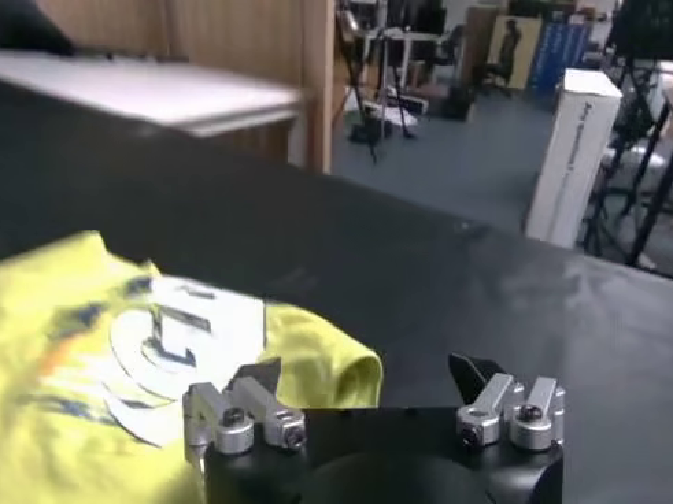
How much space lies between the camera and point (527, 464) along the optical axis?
5.38 inches

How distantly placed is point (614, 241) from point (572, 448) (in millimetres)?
2363

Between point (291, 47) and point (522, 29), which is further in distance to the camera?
point (522, 29)

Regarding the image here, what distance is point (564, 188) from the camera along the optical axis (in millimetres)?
1049

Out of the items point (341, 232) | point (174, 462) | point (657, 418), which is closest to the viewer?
point (174, 462)

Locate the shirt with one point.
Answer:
(69, 343)

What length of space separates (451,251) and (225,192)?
12.90 inches

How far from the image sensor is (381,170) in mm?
3477

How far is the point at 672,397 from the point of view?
0.30 metres

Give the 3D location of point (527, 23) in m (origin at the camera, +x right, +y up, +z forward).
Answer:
(2.155, 2.578, 5.067)

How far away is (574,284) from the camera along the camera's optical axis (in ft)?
1.43

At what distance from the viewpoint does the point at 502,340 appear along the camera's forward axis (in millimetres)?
358

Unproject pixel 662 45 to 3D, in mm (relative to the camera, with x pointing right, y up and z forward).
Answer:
(1276, 806, 1735)

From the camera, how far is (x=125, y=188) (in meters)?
0.64

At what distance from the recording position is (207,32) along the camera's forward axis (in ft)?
5.50

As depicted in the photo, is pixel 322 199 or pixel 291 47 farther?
pixel 291 47

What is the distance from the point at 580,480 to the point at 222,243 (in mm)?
389

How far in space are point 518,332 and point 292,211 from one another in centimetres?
32.2
